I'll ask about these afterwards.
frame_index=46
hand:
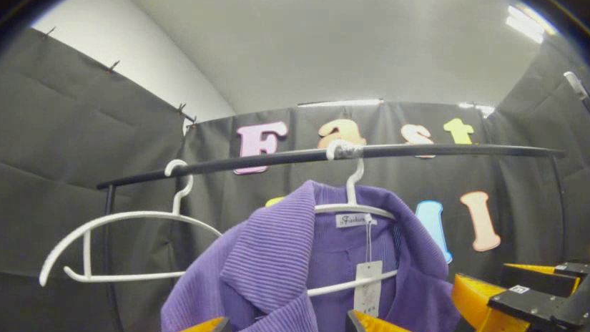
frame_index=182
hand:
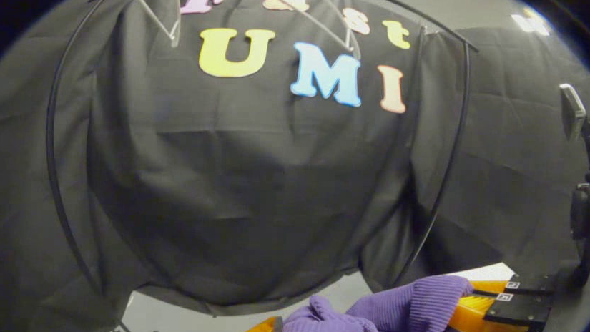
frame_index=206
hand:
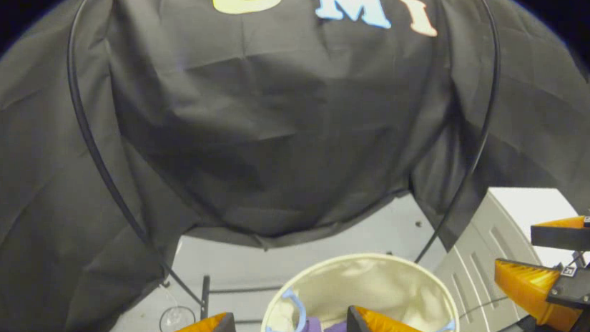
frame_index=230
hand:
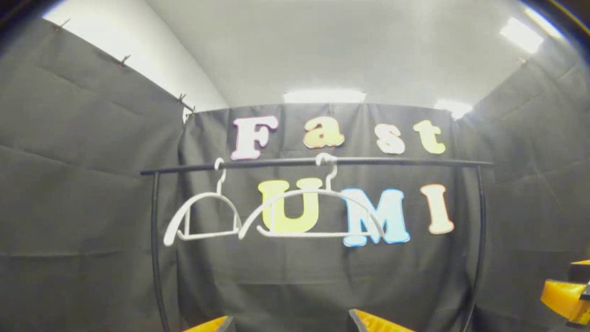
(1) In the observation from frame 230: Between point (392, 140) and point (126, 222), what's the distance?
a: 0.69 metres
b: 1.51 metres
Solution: b
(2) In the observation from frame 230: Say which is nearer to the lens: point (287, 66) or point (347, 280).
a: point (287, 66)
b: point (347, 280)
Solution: b
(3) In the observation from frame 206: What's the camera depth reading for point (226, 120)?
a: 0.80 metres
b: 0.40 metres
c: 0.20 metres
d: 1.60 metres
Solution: a
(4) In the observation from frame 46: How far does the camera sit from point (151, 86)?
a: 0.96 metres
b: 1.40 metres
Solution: b
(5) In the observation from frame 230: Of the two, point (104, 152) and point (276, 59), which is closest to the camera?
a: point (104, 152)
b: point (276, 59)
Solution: a
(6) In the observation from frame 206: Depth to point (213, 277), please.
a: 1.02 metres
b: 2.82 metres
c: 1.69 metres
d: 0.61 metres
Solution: a
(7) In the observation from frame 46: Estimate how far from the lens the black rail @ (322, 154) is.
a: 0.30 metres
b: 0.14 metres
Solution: a
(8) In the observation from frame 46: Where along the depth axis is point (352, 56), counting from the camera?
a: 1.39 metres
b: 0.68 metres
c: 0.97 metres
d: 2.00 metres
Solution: d
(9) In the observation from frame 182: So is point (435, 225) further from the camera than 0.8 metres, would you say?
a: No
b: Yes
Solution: b
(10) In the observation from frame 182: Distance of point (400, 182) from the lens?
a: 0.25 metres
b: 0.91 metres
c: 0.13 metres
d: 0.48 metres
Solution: b
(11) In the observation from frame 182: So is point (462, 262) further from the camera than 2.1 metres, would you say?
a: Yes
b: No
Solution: b
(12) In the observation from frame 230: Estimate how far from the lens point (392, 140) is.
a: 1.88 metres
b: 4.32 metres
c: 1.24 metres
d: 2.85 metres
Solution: c
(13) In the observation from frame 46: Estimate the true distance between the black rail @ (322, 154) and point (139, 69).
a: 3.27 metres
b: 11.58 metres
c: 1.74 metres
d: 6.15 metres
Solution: c
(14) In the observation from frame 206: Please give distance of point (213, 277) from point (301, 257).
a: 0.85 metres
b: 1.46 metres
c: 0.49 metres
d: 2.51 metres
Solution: c
